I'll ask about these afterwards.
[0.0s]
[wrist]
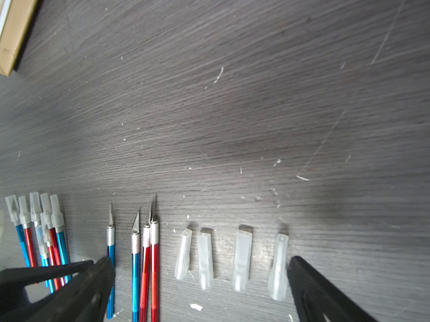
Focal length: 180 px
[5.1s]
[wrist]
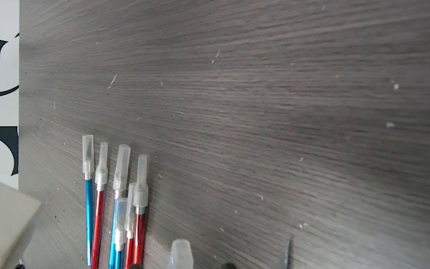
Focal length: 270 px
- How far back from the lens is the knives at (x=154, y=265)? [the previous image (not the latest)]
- 7.1 inches
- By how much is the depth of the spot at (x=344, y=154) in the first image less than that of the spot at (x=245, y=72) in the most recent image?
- 2.0 inches
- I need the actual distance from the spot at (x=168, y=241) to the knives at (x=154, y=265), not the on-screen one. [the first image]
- 1.1 inches
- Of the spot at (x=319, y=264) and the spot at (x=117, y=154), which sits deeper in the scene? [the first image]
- the spot at (x=117, y=154)
